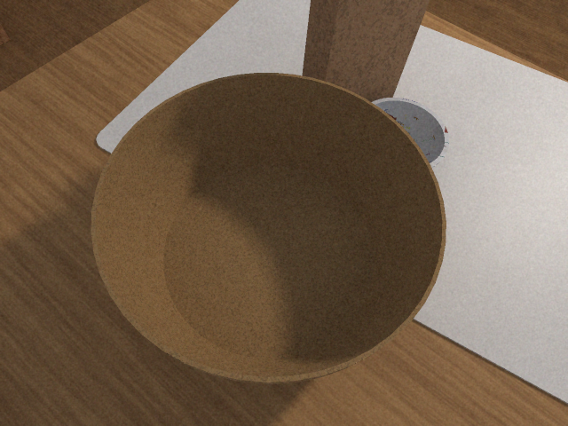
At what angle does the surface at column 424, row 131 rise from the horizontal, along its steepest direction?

45 degrees.

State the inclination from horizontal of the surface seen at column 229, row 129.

73 degrees.

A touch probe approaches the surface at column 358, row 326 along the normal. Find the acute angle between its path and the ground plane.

25 degrees.

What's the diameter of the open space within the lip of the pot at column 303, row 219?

20.4 cm.

